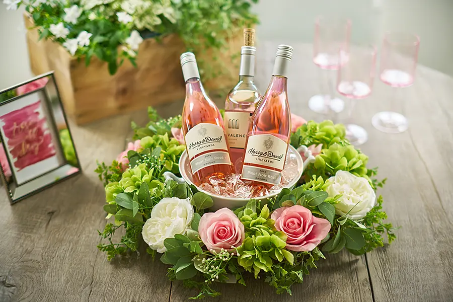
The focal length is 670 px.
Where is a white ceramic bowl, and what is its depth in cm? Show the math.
Location: (240, 201)
Edges: (166, 180), (313, 160)
Size in pixels = sqrt((313 - 166)**2 + (180 - 160)**2) = 148 px
True size ~ 27.2 cm
Depth = focal length * true size / size in pixels = 670 * 27.2 / 148 = 123.1 cm
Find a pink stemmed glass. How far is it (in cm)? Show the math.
Location: (396, 77)
Edges: (389, 132), (402, 33)
Size in pixels = sqrt((402 - 389)**2 + (132 - 33)**2) = 100 px
True size ~ 23.6 cm
Depth = focal length * true size / size in pixels = 670 * 23.6 / 100 = 158.1 cm
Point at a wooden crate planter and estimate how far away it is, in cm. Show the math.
Location: (127, 80)
Edges: (36, 74), (237, 73)
Size in pixels = sqrt((237 - 36)**2 + (74 - 73)**2) = 201 px
True size ~ 50.7 cm
Depth = focal length * true size / size in pixels = 670 * 50.7 / 201 = 169.0 cm
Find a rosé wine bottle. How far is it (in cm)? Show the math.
Location: (241, 102)
Edges: (235, 172), (250, 29)
Size in pixels = sqrt((250 - 235)**2 + (172 - 29)**2) = 144 px
True size ~ 27.0 cm
Depth = focal length * true size / size in pixels = 670 * 27.0 / 144 = 125.6 cm
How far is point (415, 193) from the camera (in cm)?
140.3
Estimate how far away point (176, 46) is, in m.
1.714
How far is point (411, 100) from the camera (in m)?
1.769
